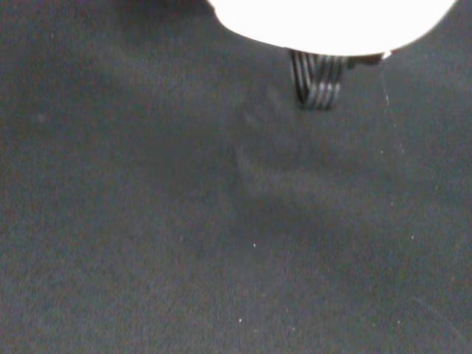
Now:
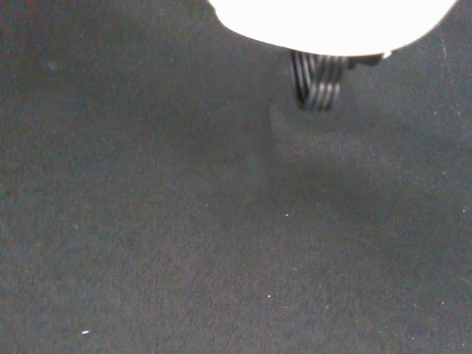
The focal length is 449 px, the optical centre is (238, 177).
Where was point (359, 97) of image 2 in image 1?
[314, 139]
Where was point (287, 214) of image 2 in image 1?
[255, 245]
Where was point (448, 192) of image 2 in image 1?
[397, 220]
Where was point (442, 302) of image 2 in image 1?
[398, 321]
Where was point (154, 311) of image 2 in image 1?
[134, 338]
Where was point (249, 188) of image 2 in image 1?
[220, 222]
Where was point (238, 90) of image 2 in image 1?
[208, 135]
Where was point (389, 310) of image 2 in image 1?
[350, 330]
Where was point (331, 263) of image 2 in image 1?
[296, 288]
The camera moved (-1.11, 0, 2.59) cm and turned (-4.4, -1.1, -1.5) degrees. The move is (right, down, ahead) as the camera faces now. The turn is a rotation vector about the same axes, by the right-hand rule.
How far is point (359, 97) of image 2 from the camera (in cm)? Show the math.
Match in image 1: (314, 139)
Lens distortion: small
Without the rotation = (314, 139) rotated by (4.4, 1.1, 1.5) degrees = (325, 106)
Disparity in x = 325 - 359 = -34 px
Pixels from centre = 325 - 238 = 87 px
Depth = (focal length · move right - pixels from centre · move ahead) / disparity = (449 · (-1.11) - 87 · 2.59) / (-34) = (-498.39 - 225.33) / (-34) = -723.72 / (-34) = 21.3 cm
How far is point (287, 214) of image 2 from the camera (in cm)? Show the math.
Match in image 1: (255, 245)
Lens distortion: small
Without the rotation = (255, 245) rotated by (4.4, 1.1, 1.5) degrees = (262, 211)
Disparity in x = 262 - 287 = -25 px
Pixels from centre = 262 - 238 = 24 px
Depth = (focal length · move right - pixels from centre · move ahead) / disparity = (449 · (-1.11) - 24 · 2.59) / (-25) = (-498.39 - 62.16) / (-25) = -560.55 / (-25) = 22.4 cm
